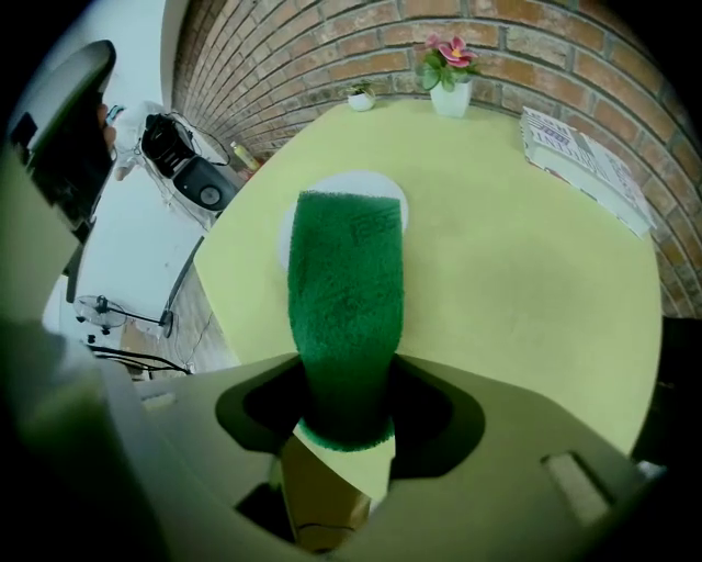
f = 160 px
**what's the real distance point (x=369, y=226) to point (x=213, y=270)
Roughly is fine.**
31 cm

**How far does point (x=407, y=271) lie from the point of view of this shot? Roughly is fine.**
14 cm

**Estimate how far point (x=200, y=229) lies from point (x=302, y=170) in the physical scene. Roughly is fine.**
152 cm

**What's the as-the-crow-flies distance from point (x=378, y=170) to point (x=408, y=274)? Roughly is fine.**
15 cm

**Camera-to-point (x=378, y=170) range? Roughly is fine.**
20 cm

